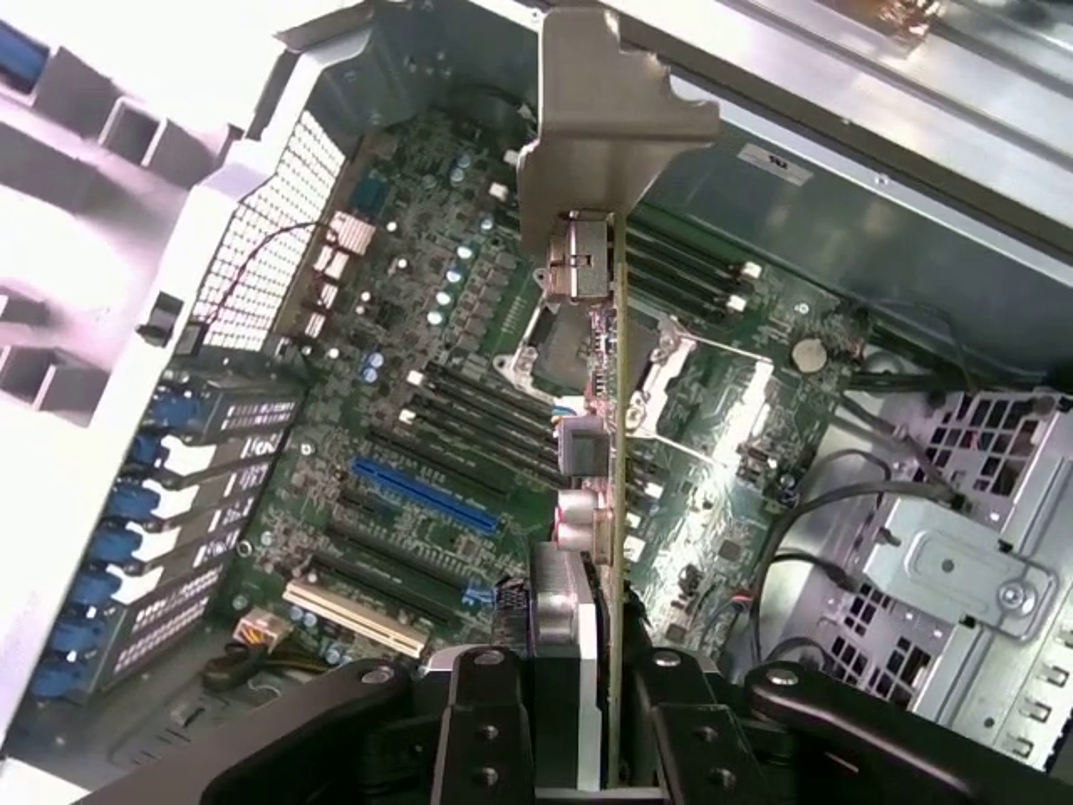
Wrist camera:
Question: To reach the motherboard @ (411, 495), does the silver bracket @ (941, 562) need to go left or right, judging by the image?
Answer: Left.

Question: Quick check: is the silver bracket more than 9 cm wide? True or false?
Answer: False.

